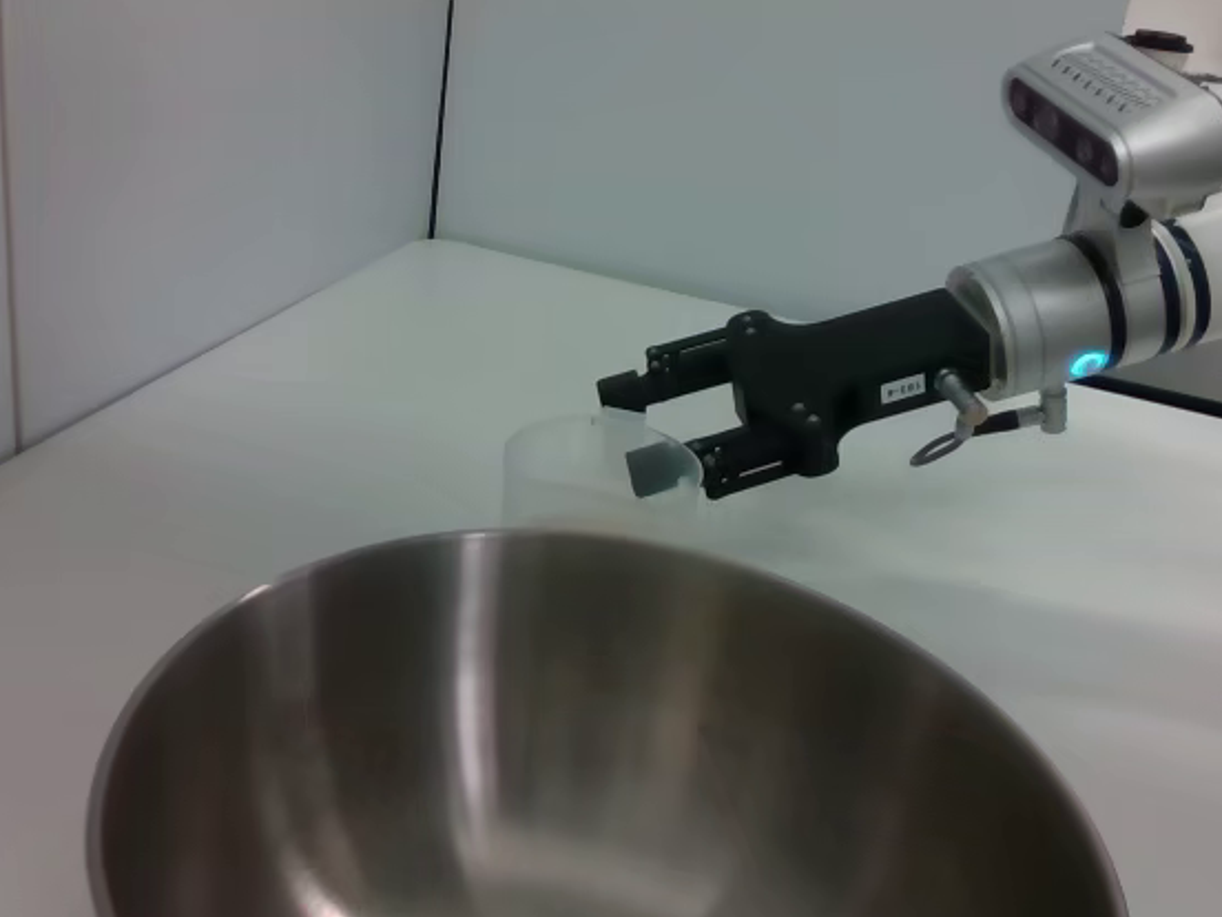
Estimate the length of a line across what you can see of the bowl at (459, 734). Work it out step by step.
Real size ~ 21.9 cm
Opposite edges: (111, 735), (1023, 735)
Size in the image = 1023 - 111 = 912 px
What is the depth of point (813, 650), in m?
0.386
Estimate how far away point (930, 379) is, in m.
0.511
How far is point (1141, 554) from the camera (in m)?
0.622
